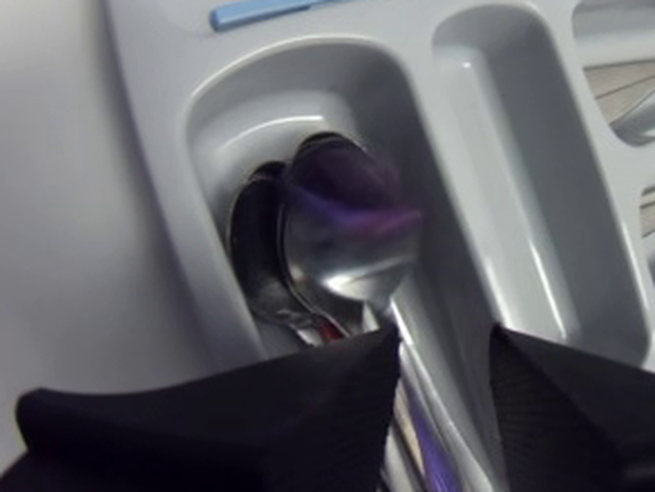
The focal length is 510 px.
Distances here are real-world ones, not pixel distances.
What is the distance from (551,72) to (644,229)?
10.0cm

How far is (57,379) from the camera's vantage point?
0.13 meters

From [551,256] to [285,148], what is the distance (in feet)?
0.32

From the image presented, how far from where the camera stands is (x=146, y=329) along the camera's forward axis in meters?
0.14

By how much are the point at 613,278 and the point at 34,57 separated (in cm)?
19.6

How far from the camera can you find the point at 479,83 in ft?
0.52

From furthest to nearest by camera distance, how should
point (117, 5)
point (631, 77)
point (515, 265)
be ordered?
point (631, 77) > point (515, 265) > point (117, 5)

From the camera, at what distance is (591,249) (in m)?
0.15

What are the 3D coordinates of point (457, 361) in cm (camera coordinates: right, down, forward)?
(3.9, 3.6, 15.2)

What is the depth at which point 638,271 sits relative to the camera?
137 mm

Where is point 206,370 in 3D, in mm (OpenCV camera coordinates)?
(-36, 36, 142)

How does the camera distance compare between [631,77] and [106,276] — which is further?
[631,77]

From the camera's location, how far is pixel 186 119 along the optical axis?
4.46 inches

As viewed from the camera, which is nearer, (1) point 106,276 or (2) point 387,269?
(2) point 387,269

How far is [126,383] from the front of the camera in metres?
0.14

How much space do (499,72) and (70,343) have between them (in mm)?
157

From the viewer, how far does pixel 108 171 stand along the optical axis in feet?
0.45

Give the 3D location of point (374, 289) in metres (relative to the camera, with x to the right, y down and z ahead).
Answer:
(0.011, 0.010, 0.117)

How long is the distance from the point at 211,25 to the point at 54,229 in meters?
0.08

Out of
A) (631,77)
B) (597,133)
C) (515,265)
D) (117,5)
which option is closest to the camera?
(117,5)

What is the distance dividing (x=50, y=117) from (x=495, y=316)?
13.9 centimetres

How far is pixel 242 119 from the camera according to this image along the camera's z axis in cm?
14.1
